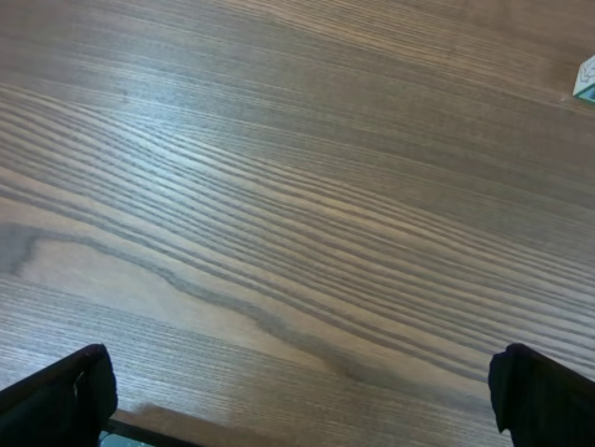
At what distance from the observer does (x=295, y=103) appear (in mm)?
342

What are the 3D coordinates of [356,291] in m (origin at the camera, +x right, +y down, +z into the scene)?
(0.048, 0.055, 0.325)

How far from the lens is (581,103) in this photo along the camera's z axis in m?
0.336

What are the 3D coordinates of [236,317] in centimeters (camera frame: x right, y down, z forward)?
(-4.9, 7.5, 32.6)

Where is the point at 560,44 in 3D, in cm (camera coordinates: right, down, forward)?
(23.0, -15.6, 34.2)

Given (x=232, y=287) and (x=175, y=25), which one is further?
(x=175, y=25)

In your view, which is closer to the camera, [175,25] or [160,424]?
[160,424]

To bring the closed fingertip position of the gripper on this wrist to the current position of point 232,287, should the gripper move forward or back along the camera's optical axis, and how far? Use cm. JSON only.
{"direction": "forward", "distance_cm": 23.3}

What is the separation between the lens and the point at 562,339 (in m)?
0.318

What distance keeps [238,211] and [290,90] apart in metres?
0.112

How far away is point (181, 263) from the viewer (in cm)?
33.1

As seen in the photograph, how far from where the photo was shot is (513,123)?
1.102ft

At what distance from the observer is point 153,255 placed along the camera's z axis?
33.2 centimetres

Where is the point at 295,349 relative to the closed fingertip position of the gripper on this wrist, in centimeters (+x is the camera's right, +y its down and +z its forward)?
(-0.3, 6.7, 22.7)

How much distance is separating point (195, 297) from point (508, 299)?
0.255m

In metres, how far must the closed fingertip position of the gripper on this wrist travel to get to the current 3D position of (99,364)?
0.047

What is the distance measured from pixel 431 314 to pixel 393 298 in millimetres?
34

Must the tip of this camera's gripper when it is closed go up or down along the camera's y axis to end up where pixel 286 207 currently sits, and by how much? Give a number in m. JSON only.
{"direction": "up", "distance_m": 0.047}

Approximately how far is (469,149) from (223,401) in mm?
288

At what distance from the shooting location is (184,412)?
32.0 centimetres

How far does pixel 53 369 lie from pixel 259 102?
0.294m

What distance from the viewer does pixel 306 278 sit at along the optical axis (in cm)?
32.7

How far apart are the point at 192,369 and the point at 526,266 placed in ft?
0.931

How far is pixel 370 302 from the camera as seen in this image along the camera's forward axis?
0.324 m
